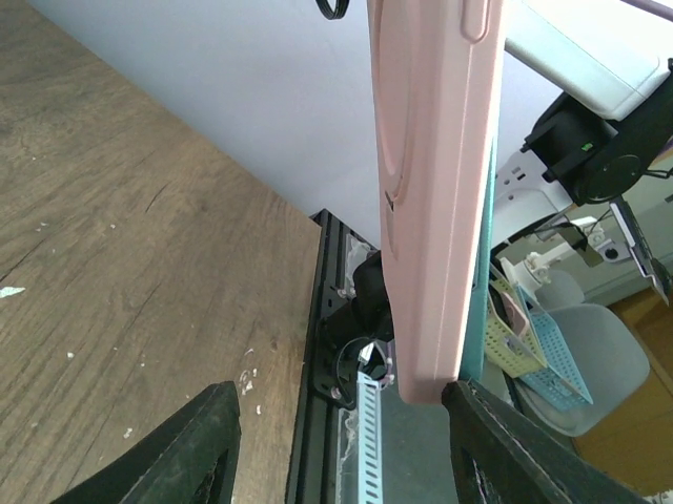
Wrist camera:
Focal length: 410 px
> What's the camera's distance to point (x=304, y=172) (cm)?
77.1 centimetres.
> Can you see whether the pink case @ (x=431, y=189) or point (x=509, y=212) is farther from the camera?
Point (x=509, y=212).
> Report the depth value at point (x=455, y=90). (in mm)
66 millimetres.
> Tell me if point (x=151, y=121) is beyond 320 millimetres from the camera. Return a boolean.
True
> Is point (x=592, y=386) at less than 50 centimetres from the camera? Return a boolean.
False
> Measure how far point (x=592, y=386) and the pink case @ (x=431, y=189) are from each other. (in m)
1.254 metres.
